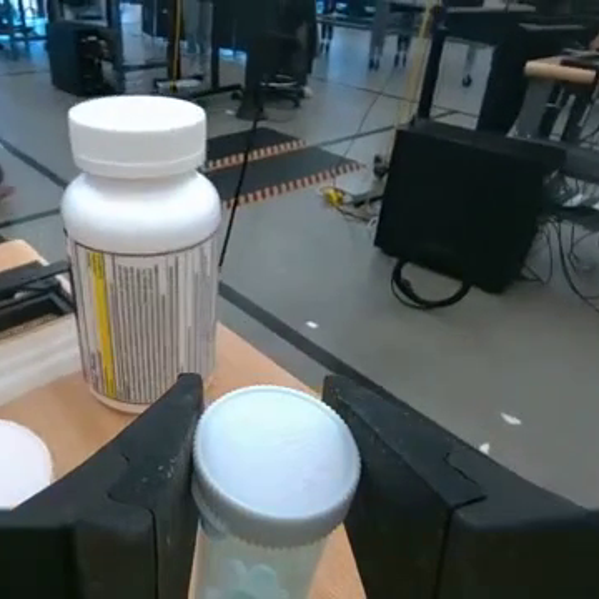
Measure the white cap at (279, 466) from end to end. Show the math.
Physical span ≈ 2.5 cm
Edge pixels: (193, 466), (360, 466)
Span in the image = 360 − 193 = 167 px
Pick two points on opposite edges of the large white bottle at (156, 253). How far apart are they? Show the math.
Physical span ≈ 6.0 cm
Edge pixels: (69, 253), (217, 253)
Span in the image = 217 − 69 = 148 px
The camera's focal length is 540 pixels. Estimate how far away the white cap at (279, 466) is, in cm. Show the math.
Distance from the camera = focal length × physical span / span in the image = 540 × 2.5 / 167 = 8.1 cm
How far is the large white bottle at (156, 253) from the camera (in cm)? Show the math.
Distance from the camera = focal length × physical span / span in the image = 540 × 6.0 / 148 = 21.9 cm
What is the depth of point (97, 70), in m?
4.451
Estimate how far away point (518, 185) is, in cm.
193.9
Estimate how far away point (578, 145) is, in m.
2.061
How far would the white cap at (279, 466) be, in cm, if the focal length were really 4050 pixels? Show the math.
Distance from the camera = focal length × physical span / span in the image = 4050 × 2.5 / 167 = 60.6 cm
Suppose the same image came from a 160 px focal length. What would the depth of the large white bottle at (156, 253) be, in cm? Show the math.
Distance from the camera = focal length × physical span / span in the image = 160 × 6.0 / 148 = 6.5 cm
